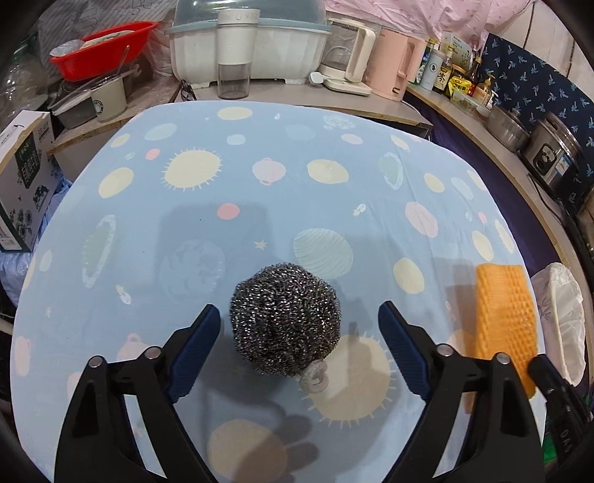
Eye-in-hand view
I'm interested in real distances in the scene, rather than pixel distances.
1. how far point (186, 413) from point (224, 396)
Around 2.9 centimetres.
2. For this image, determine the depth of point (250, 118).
Maybe 28.8 centimetres.
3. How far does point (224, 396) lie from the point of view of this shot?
Depth: 10.9 centimetres.
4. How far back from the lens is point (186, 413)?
Maybe 9.7 centimetres.
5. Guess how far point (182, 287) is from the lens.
That's 14.4 centimetres.
